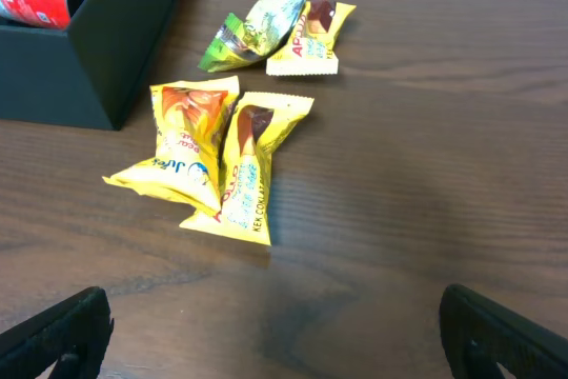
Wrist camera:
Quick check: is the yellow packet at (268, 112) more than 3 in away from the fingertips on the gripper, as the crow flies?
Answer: yes
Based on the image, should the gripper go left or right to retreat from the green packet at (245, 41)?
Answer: right
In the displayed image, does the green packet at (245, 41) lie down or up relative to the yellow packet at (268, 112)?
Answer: up
